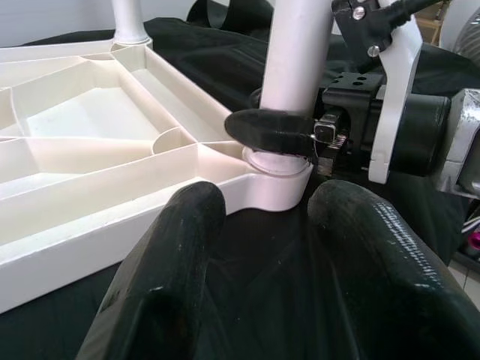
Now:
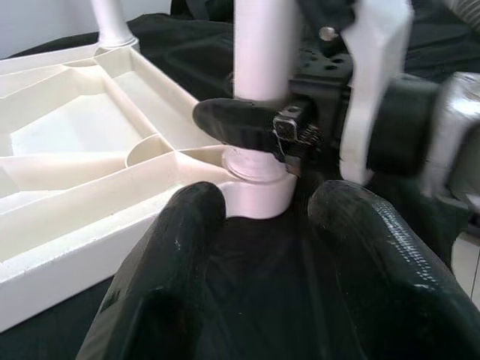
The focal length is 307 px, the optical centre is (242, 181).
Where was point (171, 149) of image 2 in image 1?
[194, 141]
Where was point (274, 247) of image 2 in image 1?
[283, 242]
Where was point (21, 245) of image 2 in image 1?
[46, 220]
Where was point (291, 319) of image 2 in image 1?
[301, 307]
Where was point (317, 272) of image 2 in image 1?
[325, 267]
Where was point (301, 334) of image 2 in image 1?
[311, 321]
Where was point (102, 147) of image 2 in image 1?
[120, 137]
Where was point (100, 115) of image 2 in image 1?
[116, 107]
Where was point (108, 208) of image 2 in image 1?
[131, 192]
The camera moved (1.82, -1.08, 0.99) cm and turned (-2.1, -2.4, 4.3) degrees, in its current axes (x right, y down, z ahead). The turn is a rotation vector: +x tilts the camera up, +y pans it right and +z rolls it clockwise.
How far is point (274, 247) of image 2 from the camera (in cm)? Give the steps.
In image 1: (283, 242)
Lens distortion: small
Corrected for the turn = (283, 242) rotated by (2.1, 2.4, -4.3) degrees = (300, 227)
Disparity in x = 300 − 274 = 26 px
Pixels from centre = 300 − 242 = 58 px
Depth = (focal length × move right − pixels from centre × move ahead) / disparity = (307 × 1.82 − 58 × 0.99) / 26 = (558.74 − 57.42) / 26 = 501.32 / 26 = 19.3 cm
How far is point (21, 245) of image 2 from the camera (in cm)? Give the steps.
In image 1: (46, 220)
Lens distortion: small
Corrected for the turn = (46, 220) rotated by (2.1, 2.4, -4.3) degrees = (67, 221)
Disparity in x = 67 − 21 = 46 px
Pixels from centre = 67 − 242 = -175 px
Depth = (focal length × move right − pixels from centre × move ahead) / disparity = (307 × 1.82 − (-175) × 0.99) / 46 = (558.74 − (-173.25)) / 46 = 731.99 / 46 = 15.9 cm
